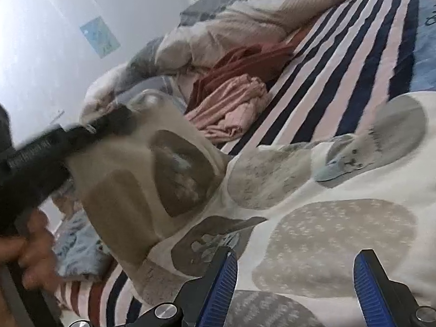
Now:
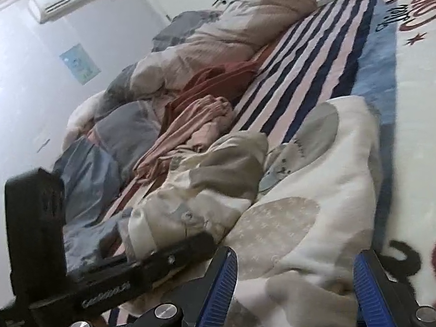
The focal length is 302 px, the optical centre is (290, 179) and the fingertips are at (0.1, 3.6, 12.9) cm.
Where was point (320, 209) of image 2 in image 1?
[416, 219]
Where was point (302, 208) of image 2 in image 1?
[388, 213]
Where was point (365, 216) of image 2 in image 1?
out of view
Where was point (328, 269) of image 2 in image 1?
out of view
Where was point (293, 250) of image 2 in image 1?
[398, 267]
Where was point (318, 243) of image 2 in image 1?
[424, 261]
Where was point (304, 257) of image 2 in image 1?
[412, 278]
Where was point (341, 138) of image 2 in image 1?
[430, 138]
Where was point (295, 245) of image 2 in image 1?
[398, 261]
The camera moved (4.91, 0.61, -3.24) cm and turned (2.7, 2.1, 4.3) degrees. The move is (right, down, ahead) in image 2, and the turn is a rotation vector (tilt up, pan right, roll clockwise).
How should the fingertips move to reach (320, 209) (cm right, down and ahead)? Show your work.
Match in image 1: (416, 219)
Lens distortion: too large to triangulate
Depth by eye: about 19.3 cm
Right of the camera = (x - centre x) * depth / focal length = (320 - 290) * 19.3 / 302 = 1.9 cm
Down from the camera = (y - centre y) * depth / focal length = (209 - 179) * 19.3 / 302 = 1.9 cm
From the fingertips = (right, down, depth) - fingertips = (1.9, 1.9, 19.3) - (0.1, 3.6, 12.9) = (1.8, -1.7, 6.4) cm
If I closed now, would that point be between the fingertips? no
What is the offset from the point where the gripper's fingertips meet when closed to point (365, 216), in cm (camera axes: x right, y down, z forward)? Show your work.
Match in image 1: out of view, so can't triangulate
Depth by eye: about 18.0 cm
Right of the camera: about 4.6 cm
Down from the camera: about 2.3 cm
From the fingertips = (right, down, depth) - fingertips = (4.6, 2.3, 18.0) - (0.1, 3.6, 12.9) = (4.5, -1.3, 5.1) cm
If I closed now, would that point be between the fingertips? no
